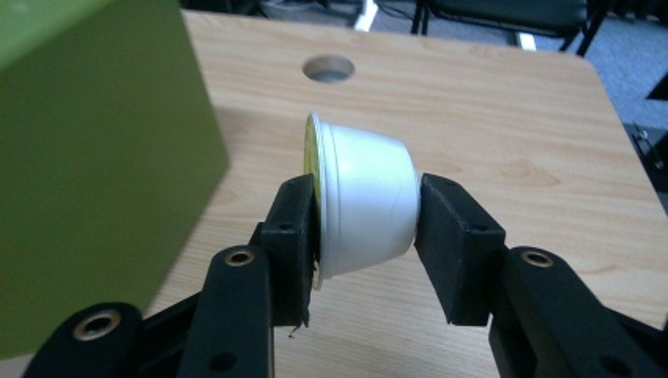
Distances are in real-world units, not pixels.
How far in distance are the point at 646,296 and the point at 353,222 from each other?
196mm

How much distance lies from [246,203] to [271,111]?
0.314 ft

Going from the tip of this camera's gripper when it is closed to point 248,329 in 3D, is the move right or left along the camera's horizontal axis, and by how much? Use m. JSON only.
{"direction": "left", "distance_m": 0.022}

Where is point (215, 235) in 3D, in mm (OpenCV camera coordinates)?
(-72, 28, 207)

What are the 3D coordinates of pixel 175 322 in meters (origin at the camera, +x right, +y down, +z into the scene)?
(-0.030, 0.026, 0.065)

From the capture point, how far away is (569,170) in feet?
0.792

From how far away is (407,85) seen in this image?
306 mm

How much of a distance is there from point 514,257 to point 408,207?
1.19 inches

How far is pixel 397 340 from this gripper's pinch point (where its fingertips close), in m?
0.092

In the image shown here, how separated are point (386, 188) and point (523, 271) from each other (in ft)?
0.125

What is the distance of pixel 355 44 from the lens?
0.354m

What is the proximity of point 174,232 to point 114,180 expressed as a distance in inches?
2.20

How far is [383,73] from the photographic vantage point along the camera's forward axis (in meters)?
0.320

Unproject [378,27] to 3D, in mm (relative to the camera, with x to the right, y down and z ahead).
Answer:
(211, -750, 1589)

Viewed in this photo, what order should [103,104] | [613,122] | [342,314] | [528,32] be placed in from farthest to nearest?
[528,32], [613,122], [342,314], [103,104]

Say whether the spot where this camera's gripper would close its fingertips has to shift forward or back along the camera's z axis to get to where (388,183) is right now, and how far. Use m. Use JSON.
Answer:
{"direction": "back", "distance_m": 0.020}

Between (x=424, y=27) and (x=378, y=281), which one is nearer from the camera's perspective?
(x=378, y=281)

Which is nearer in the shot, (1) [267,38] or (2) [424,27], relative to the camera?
(1) [267,38]

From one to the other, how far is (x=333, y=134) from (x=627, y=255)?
20.9 centimetres

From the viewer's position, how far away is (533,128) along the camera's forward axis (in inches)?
10.64

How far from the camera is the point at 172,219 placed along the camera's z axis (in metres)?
0.185

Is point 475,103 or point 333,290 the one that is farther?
point 475,103

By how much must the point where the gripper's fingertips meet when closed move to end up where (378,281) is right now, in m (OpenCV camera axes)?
(0.016, 0.044, 0.076)

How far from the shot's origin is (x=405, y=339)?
0.556ft

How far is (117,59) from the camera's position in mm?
131

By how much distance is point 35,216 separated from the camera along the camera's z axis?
4.34 inches

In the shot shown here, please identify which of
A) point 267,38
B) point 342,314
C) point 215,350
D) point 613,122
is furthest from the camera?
point 267,38
